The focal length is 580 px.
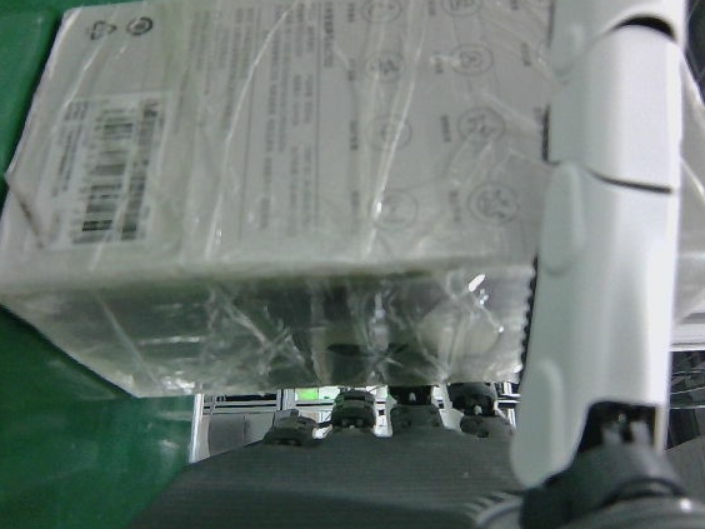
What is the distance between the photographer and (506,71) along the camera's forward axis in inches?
4.95

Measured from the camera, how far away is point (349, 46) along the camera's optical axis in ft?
0.450

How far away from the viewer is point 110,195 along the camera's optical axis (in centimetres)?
12.8

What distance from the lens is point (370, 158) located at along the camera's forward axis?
12.1 centimetres

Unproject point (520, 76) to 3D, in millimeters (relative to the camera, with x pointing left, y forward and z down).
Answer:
(-36, 125, -40)

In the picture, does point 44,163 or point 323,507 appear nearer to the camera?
point 323,507

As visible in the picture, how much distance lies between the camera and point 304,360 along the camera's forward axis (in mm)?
155

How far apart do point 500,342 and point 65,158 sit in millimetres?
111

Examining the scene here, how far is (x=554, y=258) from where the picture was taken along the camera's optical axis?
0.073 m

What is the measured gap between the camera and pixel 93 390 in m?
0.174

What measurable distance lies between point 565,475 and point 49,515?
0.138 meters

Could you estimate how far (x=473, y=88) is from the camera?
0.125m

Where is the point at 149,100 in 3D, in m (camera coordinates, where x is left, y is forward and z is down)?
(0.048, 0.139, -0.039)

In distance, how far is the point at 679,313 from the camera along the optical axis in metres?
0.120

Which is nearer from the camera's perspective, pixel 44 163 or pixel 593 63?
pixel 593 63

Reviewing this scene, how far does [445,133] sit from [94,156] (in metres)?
0.079

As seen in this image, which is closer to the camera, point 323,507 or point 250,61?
point 323,507

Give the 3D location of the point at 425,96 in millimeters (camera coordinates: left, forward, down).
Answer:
(-16, 126, -36)

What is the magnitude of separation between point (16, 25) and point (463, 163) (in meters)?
0.116

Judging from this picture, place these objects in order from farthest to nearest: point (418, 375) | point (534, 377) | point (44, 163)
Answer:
point (418, 375), point (44, 163), point (534, 377)

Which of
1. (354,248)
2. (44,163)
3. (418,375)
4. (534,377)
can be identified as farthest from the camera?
(418,375)

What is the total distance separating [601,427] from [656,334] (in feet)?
0.041
